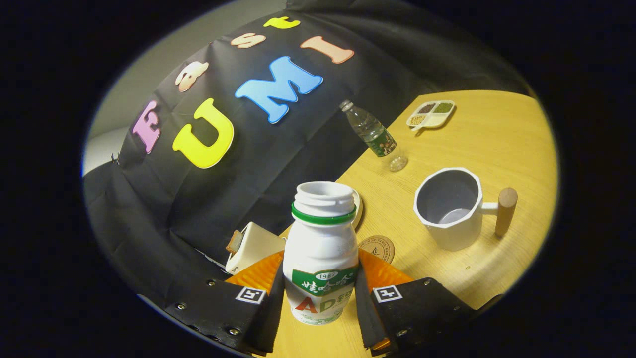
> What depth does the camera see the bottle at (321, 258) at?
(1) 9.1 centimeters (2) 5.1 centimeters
(1) 9.1 centimeters
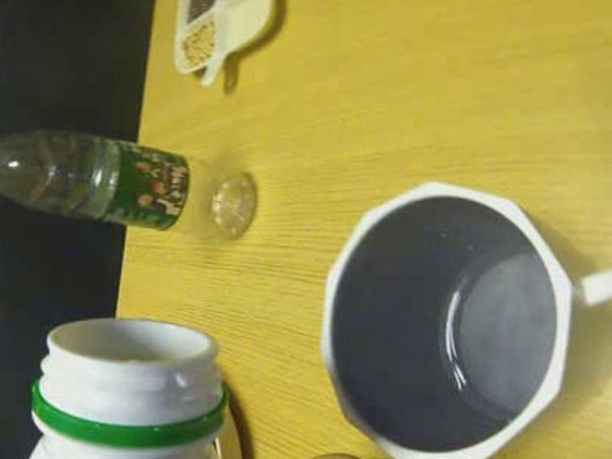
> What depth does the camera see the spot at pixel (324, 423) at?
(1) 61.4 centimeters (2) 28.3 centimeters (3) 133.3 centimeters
(2) 28.3 centimeters
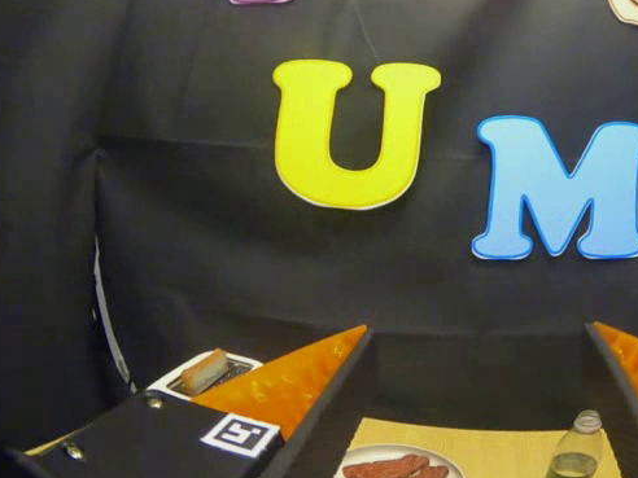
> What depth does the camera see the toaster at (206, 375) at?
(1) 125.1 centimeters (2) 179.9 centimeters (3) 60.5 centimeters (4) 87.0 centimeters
(3) 60.5 centimeters
